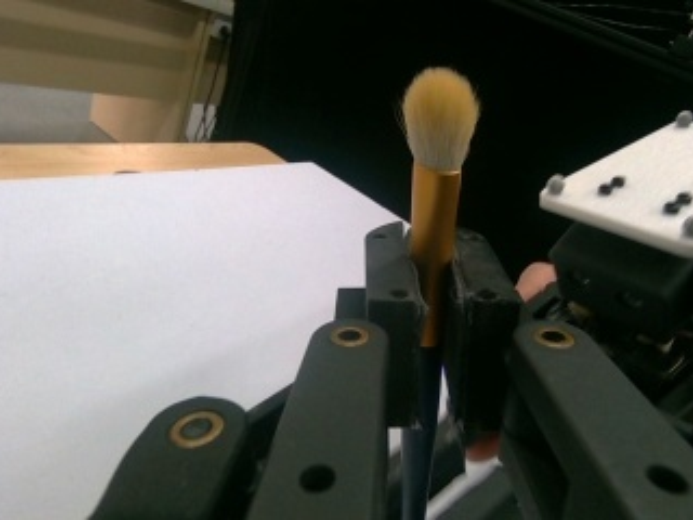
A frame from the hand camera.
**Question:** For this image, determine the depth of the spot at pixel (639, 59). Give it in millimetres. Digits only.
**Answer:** 865

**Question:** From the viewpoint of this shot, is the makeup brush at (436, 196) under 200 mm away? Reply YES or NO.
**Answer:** YES

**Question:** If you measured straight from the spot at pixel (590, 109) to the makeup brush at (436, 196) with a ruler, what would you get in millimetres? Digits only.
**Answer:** 1039

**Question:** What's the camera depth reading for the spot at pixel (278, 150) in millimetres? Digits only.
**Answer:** 1495

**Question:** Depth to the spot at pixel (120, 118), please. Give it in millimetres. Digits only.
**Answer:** 2052

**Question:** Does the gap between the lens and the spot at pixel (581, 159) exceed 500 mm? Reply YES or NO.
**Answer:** YES

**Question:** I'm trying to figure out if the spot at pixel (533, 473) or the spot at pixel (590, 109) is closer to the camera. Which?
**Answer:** spot at pixel (533, 473)

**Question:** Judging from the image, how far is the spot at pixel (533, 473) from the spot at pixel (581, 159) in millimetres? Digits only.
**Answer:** 1060

